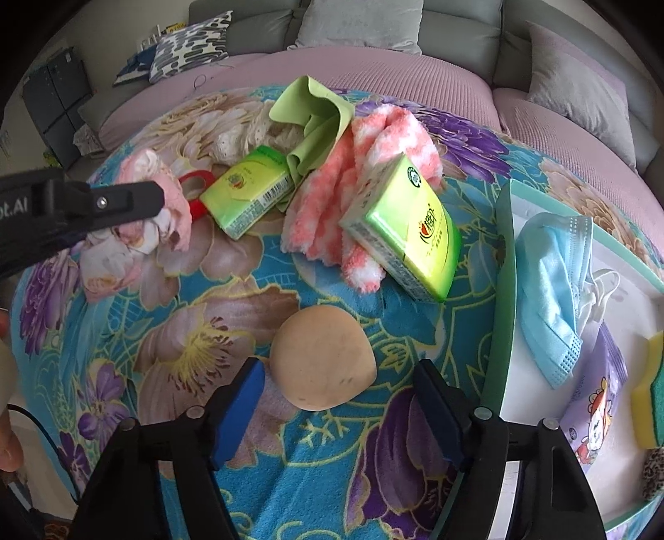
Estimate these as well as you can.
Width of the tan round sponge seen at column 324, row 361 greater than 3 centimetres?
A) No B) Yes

B

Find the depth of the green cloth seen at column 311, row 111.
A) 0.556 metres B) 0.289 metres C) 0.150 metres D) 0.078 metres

C

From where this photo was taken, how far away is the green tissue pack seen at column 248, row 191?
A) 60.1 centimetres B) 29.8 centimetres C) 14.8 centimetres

C

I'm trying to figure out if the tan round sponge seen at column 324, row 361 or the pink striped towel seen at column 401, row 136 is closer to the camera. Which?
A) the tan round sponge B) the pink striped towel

A

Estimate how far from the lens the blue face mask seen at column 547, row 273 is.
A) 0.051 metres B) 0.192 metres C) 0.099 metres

C

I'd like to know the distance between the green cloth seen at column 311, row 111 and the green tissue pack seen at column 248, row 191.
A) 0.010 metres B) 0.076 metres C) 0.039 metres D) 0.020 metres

B

